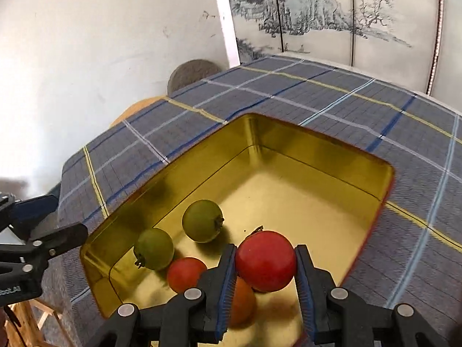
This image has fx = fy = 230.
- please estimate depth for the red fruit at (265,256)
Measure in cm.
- roughly 9.9 cm
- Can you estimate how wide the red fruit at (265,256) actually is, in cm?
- roughly 2.9 cm
